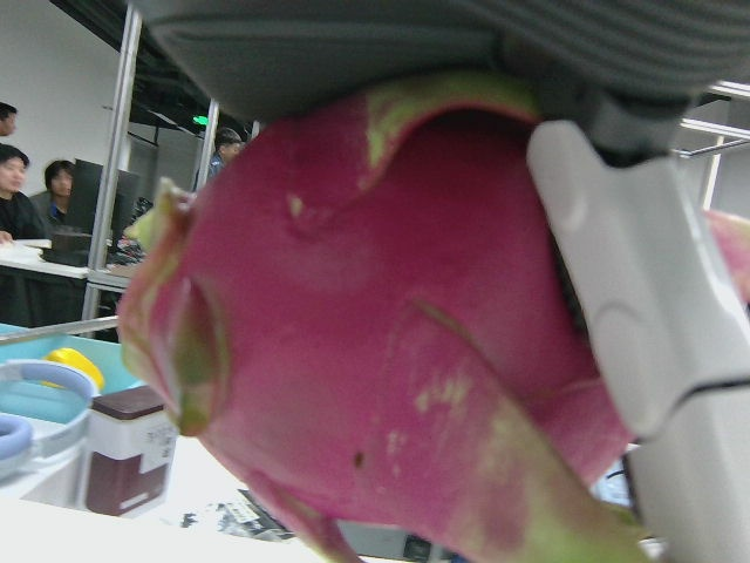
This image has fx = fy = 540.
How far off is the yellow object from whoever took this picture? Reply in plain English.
It's about 835 millimetres away.
